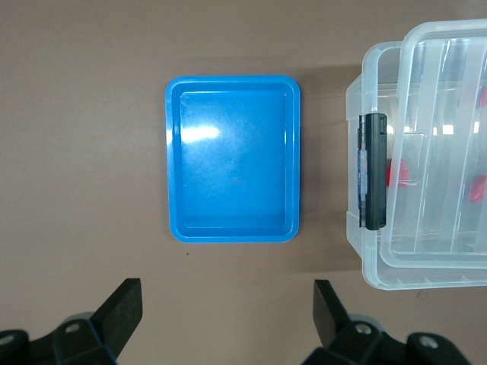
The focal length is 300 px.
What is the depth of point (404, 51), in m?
0.428
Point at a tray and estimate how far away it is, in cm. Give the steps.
Location: (231, 160)
Edge pixels: (232, 76), (232, 242)
Size in pixels = 242 - 76 = 166 px
Actual size: about 33.3 cm
Distance = focal length * actual size / size in pixels = 300 * 33.3 / 166 = 60.2 cm
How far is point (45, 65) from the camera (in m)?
0.592
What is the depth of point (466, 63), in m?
0.492
